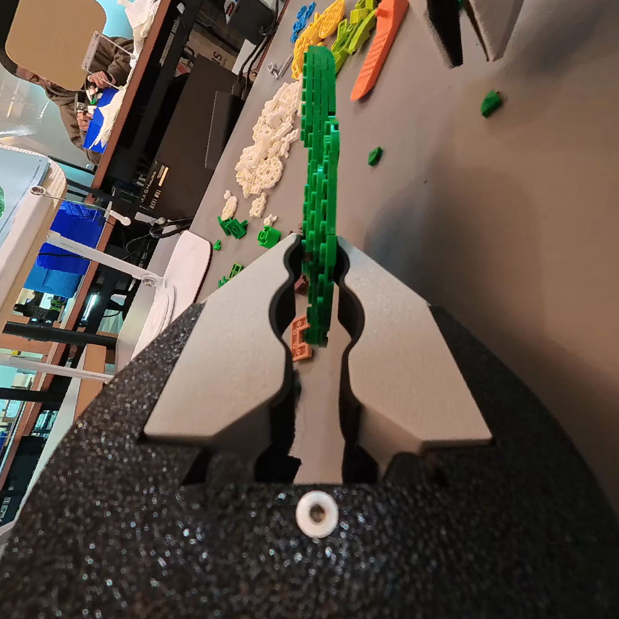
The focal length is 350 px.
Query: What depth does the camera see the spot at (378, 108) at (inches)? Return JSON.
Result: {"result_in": 7.7}
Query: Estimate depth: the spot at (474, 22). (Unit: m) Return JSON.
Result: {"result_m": 0.111}
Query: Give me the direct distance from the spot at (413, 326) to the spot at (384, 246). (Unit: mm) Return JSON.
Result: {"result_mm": 85}
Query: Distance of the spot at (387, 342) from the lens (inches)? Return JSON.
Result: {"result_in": 3.3}
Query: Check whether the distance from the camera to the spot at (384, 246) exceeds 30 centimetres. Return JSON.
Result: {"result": false}
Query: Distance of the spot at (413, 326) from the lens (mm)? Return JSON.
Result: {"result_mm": 89}
